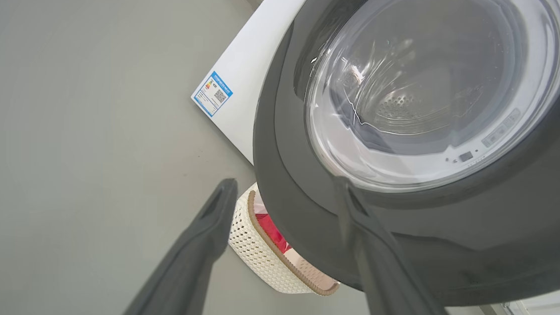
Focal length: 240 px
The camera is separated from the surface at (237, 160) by 0.729 m.
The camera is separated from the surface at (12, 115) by 0.395 m.
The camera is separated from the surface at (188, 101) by 0.695 m.
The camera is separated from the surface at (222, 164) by 0.683 m.
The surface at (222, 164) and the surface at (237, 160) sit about 0.059 m from each other.
